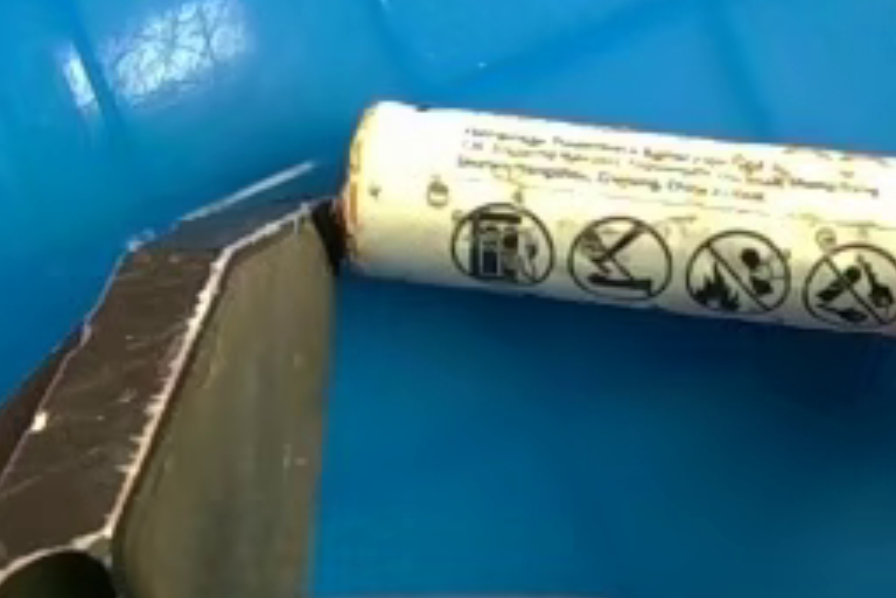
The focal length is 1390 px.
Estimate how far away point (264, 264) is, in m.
0.087
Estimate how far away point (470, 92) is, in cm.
10.8
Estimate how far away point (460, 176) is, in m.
0.098
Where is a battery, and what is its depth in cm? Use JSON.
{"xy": [673, 232], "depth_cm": 9.7}
